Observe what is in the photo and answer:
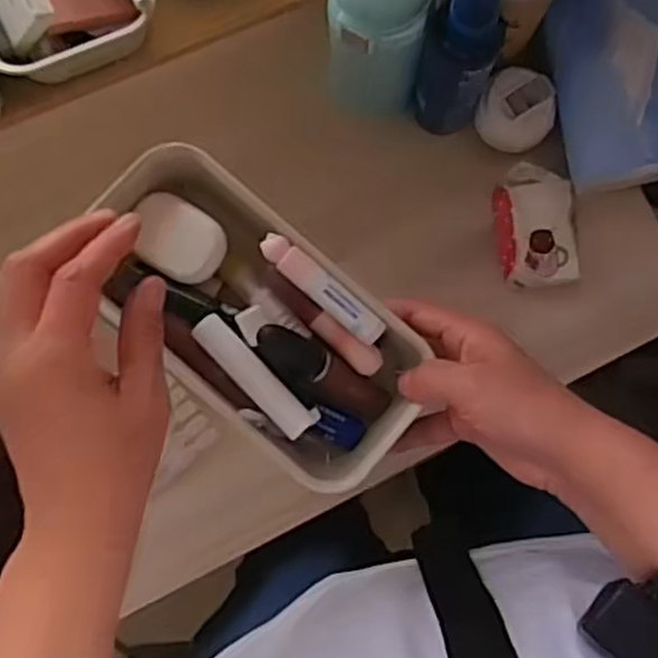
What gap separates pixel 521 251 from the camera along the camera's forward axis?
0.553 m

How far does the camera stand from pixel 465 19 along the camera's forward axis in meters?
0.396

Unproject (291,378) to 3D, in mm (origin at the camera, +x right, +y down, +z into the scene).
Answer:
(-19, 25, 412)

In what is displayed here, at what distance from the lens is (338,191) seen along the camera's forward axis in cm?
57.2

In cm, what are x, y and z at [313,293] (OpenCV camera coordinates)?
(-0.7, -1.9, 41.6)

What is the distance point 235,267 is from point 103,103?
0.737 ft

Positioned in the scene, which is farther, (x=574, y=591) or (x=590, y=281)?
(x=590, y=281)

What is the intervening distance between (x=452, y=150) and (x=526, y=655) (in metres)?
0.351

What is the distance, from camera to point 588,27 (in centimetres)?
49.9

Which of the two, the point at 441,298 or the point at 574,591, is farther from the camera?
the point at 441,298

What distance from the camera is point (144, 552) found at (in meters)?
0.542

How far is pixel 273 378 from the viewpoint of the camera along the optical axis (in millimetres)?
414

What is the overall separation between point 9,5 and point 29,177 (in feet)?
0.585

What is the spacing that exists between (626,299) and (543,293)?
78 millimetres

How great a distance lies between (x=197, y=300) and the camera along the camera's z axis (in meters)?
0.423

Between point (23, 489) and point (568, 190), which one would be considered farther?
point (568, 190)

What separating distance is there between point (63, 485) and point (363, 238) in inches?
11.85

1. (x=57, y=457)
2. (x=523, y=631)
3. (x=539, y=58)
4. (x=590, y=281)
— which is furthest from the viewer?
(x=590, y=281)

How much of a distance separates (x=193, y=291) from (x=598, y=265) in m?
0.323

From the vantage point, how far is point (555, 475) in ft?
1.260

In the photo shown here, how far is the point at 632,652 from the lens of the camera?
342 millimetres

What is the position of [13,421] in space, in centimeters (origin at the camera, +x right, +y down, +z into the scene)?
(-13.0, 3.7, 34.1)

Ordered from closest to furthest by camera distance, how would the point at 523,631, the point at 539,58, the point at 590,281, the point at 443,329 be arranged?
the point at 523,631, the point at 443,329, the point at 539,58, the point at 590,281
